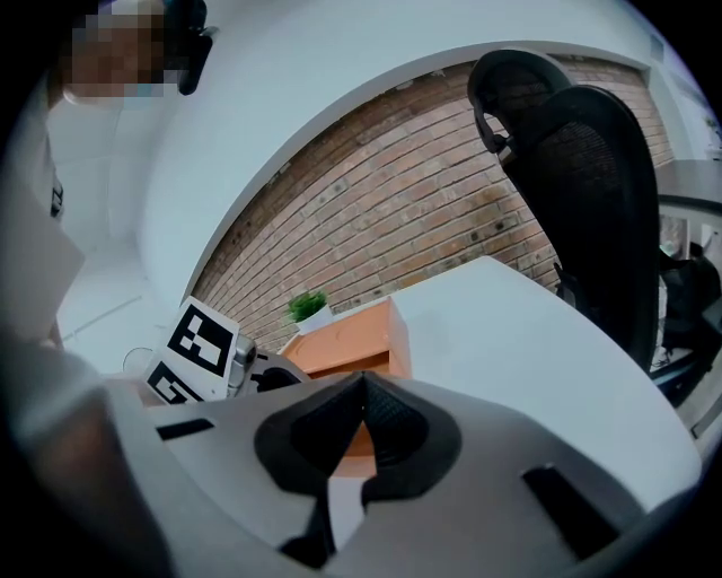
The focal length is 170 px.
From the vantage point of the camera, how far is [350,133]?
1.813ft

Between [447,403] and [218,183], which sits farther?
[218,183]

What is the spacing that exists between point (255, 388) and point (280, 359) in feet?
0.19

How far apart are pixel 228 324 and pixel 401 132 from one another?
0.77 m

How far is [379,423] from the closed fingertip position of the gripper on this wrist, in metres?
0.04

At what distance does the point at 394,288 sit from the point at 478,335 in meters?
0.52

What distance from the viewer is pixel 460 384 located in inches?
6.73

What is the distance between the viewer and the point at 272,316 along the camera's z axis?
3.390 ft

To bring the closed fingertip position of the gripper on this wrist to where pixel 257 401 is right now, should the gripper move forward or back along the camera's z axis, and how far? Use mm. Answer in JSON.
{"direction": "back", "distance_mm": 47}

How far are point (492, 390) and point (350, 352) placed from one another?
0.18 m

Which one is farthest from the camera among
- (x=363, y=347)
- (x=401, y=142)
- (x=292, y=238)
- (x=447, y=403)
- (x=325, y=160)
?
(x=292, y=238)

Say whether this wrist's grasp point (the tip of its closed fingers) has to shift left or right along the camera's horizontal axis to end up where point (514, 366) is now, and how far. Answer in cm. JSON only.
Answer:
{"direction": "right", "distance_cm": 18.0}

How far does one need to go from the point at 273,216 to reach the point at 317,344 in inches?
30.04

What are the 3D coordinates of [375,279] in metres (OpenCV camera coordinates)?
(0.051, -0.032, 0.744)

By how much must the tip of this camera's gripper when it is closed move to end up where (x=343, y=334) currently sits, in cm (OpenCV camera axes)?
(-2.8, 3.2, 18.8)

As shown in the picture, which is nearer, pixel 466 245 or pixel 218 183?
pixel 466 245

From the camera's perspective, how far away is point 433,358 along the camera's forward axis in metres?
0.23

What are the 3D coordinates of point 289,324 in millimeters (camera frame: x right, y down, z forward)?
(-465, 238, 1008)

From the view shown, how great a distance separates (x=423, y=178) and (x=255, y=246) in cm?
92.5

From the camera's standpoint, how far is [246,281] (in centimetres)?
100.3

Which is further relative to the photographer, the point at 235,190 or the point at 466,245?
the point at 235,190

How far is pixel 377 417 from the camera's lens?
85 mm

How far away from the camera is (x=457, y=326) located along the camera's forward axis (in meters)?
0.27

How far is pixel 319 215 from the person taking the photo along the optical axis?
71.2 centimetres

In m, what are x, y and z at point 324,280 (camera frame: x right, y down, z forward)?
(-0.192, -0.031, 0.822)

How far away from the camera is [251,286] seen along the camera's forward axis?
1004 mm

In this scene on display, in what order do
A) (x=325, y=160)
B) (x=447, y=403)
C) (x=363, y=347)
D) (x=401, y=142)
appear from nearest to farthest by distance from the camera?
(x=447, y=403)
(x=363, y=347)
(x=401, y=142)
(x=325, y=160)
